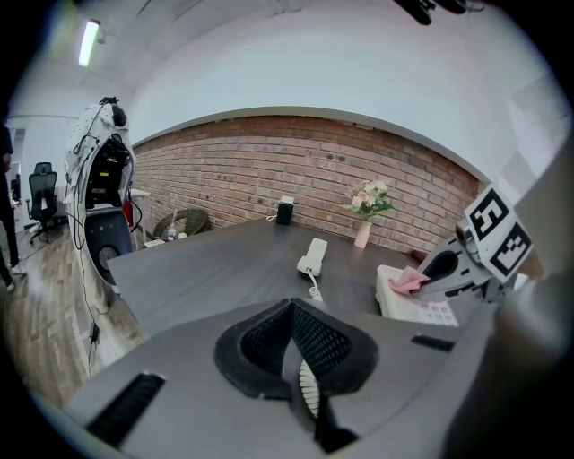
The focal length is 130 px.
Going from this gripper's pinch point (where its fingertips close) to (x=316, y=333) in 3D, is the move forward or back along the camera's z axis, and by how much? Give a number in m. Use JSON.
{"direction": "back", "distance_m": 0.041}

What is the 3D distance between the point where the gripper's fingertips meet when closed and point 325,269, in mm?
257

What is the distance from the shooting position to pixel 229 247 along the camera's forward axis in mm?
349

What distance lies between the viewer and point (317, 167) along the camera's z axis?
2.473ft

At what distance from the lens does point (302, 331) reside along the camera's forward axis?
0.081m

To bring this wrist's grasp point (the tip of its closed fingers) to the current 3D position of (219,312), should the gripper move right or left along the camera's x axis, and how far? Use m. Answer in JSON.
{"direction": "left", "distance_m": 0.104}

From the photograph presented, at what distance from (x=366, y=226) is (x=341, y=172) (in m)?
0.348

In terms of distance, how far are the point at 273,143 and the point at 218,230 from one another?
68.6 cm

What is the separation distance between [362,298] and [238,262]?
28.5cm

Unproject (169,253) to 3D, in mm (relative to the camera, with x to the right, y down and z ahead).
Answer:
(-270, 52, 246)

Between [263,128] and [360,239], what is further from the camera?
[263,128]

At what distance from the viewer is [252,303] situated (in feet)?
0.623

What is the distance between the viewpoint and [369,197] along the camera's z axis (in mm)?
507

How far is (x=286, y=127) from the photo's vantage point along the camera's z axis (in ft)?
2.466

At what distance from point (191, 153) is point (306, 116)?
1064mm

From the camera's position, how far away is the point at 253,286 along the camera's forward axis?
229 mm

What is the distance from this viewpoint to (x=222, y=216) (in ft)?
3.297

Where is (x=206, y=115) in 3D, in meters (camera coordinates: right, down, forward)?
(-0.620, -0.872, 0.739)

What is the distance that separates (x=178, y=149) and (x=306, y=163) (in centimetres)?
136.9

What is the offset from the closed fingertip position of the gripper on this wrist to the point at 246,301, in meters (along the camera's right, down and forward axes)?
(-0.074, 0.058, 0.081)

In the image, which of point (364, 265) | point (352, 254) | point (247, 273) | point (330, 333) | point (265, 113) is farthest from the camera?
point (265, 113)

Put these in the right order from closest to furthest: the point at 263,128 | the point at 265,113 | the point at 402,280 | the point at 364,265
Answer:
the point at 402,280
the point at 364,265
the point at 265,113
the point at 263,128

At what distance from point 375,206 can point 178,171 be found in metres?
1.689

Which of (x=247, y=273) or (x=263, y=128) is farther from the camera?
(x=263, y=128)

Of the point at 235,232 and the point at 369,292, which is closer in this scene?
the point at 369,292

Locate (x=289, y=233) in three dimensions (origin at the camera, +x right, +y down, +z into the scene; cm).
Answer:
(0.2, 1.5, 61.0)

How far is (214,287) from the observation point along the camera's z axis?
7.91 inches
